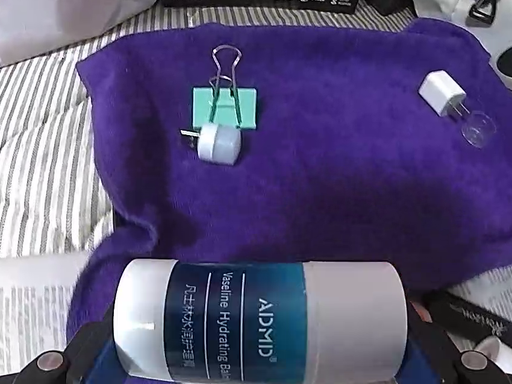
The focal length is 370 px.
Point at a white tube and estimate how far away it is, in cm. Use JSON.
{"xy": [261, 323], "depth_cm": 8.9}
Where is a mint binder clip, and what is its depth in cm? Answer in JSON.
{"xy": [223, 106], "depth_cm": 23.6}
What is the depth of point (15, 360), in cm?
14.4
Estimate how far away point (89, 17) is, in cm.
26.3
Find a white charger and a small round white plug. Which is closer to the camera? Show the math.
White charger: at (442, 94), depth ~ 27.4 cm
Small round white plug: at (219, 145), depth ~ 21.3 cm
Comparison: 21.3 < 27.4
Closer to the camera: small round white plug
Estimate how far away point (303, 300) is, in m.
0.091
